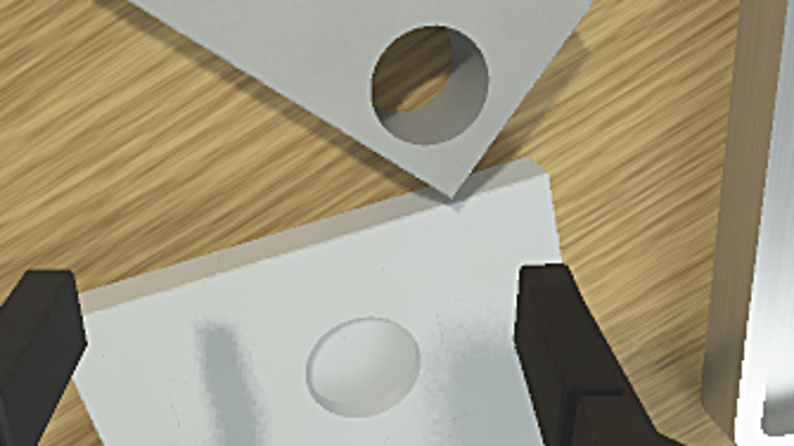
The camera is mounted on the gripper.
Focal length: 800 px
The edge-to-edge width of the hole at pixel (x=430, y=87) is 2.6 cm.
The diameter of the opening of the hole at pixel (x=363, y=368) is 3.1 cm.
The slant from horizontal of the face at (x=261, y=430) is 0 deg.
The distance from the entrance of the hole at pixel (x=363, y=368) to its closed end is 0.6 cm.
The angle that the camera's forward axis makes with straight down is 27 deg.
